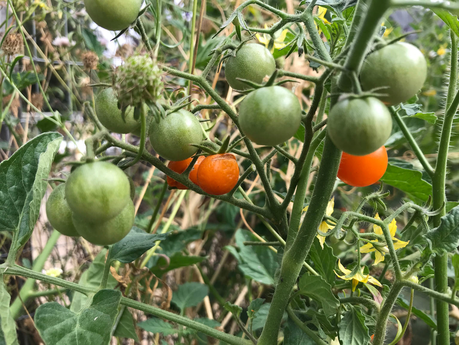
the ripe orange tomato seen at (363, 168) real-world length (millimetres):
27
sensor-to-tomato leaf seen at (134, 245) distance (millimetres):
291
breadth of the tomato cluster seen at (93, 204) (millimetres):
36
estimated width of the spiky seed head seen at (138, 81) (millimetres):
21
depth of the ripe orange tomato seen at (363, 168) (millimetres):
247
